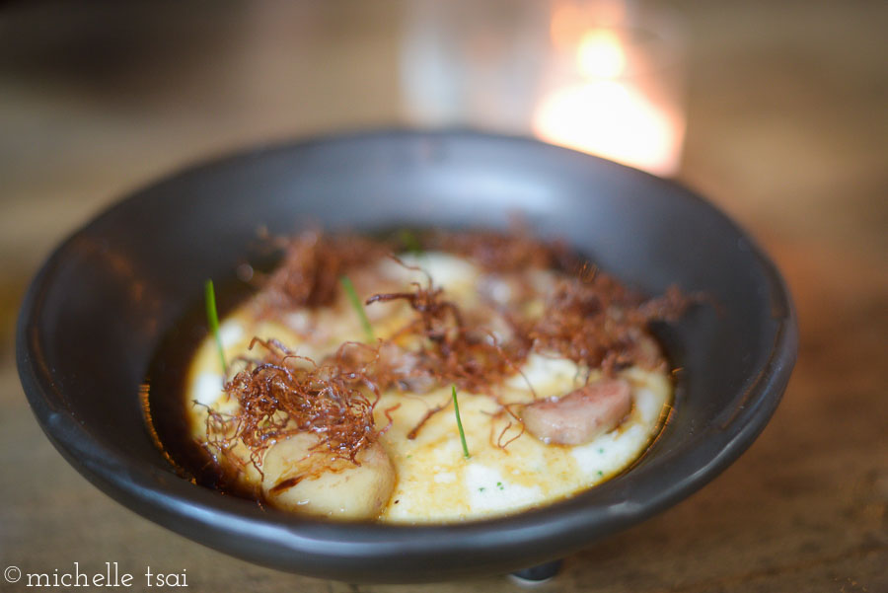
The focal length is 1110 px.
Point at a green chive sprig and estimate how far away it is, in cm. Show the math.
Position in the image: (214, 321)
Endpoints: (206, 281), (226, 376)
Size in pixels = √((226 - 206)² + (376 - 281)²) = 97 px
Physical size ≈ 2.3 cm
Distance = focal length × physical size / size in pixels = 1110 × 2.3 / 97 = 26.3 cm
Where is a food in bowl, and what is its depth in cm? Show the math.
Position in the image: (425, 380)
Endpoints: (153, 415), (666, 360)
Size in pixels = √((666 - 153)² + (415 - 360)²) = 516 px
Physical size ≈ 11.7 cm
Distance = focal length × physical size / size in pixels = 1110 × 11.7 / 516 = 25.2 cm
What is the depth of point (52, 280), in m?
0.25
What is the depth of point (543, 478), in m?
0.23
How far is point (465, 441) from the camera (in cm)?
23.7
